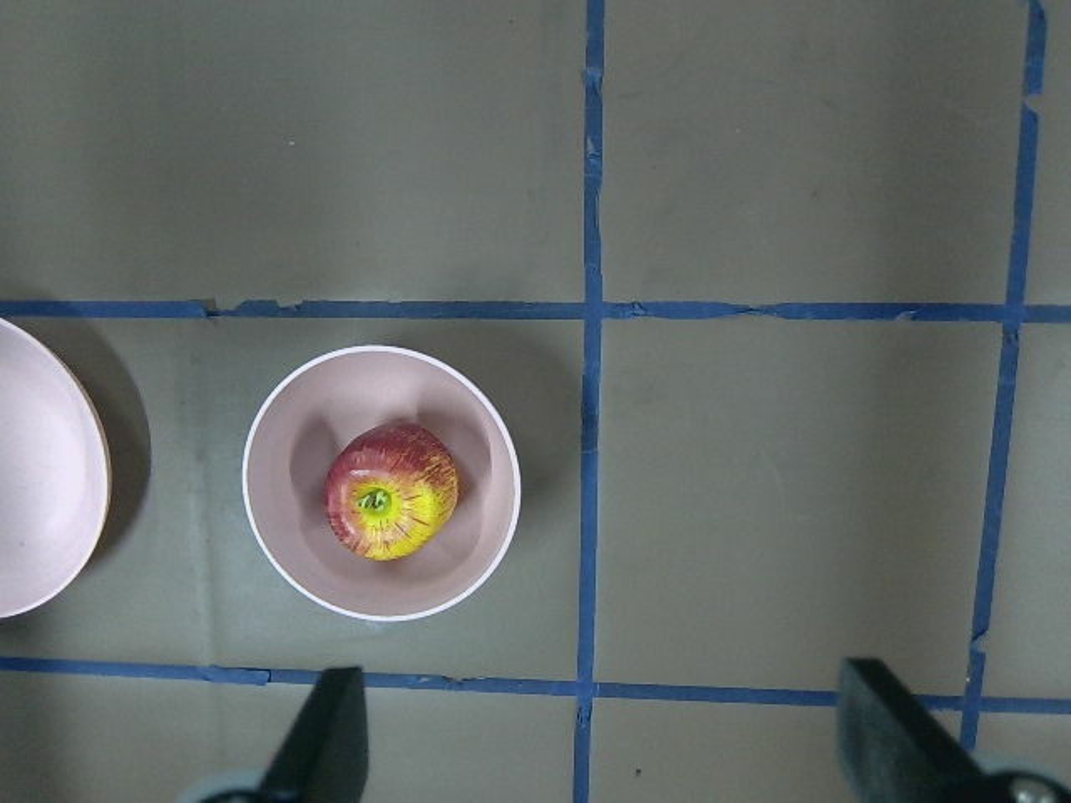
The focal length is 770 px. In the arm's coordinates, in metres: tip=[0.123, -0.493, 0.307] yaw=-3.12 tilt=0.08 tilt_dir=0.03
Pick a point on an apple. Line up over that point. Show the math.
Apple: pixel (392, 480)
Going straight down, the gripper lands at: (603, 450)
Offset right in the picture ≈ -0.109 m
Offset up in the picture ≈ -0.005 m
Picture right, in the arm's axes = (cos(yaw), sin(yaw)) = (cos(-3.12), sin(-3.12)) = (-1.000, -0.022)
Picture up, in the arm's axes = (-sin(yaw), cos(yaw)) = (0.022, -1.000)
Move = offset right · picture right + offset up · picture up = -0.109 · (-1.000, -0.022) + (-0.005) · (0.022, -1.000) = (0.109, 0.007) m
Goal = tip + move = (0.123, -0.493) + (0.109, 0.007) = (0.232, -0.486) m
Distance to move = √(0.109² + 0.007²) = 0.109 m
Lined up before moving (within 0.02 m)? 0.109 ≥ 0.02, so no
